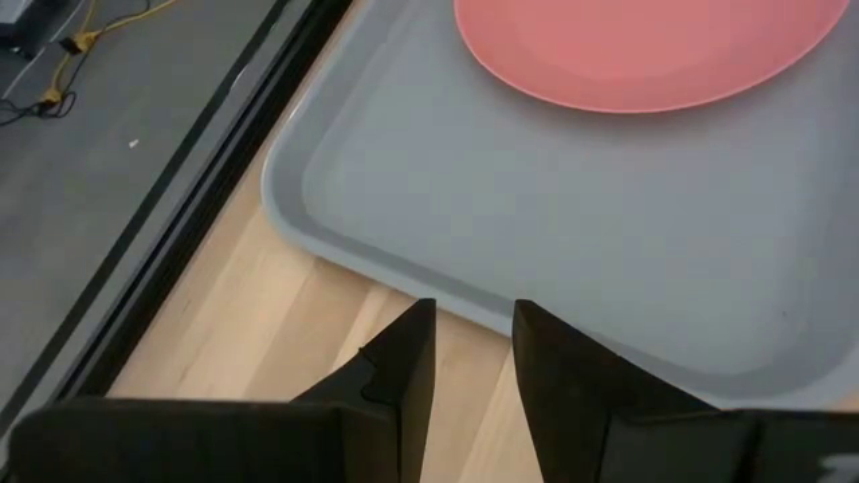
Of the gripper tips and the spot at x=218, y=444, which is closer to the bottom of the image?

The spot at x=218, y=444

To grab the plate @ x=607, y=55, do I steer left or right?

Right

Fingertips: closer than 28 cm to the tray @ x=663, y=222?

Yes

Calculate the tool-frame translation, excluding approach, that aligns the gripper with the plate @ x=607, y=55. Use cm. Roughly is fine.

11 cm right, 8 cm up

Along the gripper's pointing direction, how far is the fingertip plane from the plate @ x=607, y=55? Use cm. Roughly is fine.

Approximately 23 cm

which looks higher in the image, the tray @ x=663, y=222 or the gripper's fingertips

The tray @ x=663, y=222

